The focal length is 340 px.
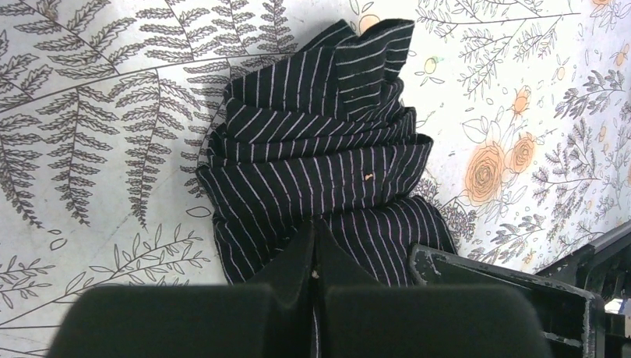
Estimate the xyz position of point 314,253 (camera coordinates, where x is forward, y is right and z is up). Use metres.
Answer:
(0.106, 0.000, -0.024)

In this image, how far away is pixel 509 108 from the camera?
21.6cm

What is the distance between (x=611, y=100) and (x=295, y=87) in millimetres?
307

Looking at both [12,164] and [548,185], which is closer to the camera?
[12,164]

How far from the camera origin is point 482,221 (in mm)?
230

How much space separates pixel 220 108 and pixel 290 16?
46 mm

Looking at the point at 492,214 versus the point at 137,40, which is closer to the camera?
the point at 137,40

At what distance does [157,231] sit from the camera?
0.127 meters

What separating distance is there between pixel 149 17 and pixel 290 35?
5.1 centimetres

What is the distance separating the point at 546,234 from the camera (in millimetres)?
281

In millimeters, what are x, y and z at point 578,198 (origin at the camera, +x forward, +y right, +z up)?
(295, 238, -18)

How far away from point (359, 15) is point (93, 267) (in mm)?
146

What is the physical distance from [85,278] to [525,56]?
262mm

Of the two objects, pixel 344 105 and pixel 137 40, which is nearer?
pixel 137 40

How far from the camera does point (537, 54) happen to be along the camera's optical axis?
21.7 centimetres

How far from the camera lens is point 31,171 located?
0.105 m

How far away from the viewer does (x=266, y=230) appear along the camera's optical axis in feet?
0.442

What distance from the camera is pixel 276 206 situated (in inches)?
5.23

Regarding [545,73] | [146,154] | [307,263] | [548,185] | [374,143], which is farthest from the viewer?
[548,185]

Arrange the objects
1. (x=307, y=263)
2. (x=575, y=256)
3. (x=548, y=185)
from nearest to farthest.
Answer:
1. (x=307, y=263)
2. (x=548, y=185)
3. (x=575, y=256)

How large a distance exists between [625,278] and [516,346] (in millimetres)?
461

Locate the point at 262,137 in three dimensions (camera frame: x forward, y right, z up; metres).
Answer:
(0.128, -0.020, 0.016)

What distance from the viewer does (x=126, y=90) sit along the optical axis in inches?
4.42
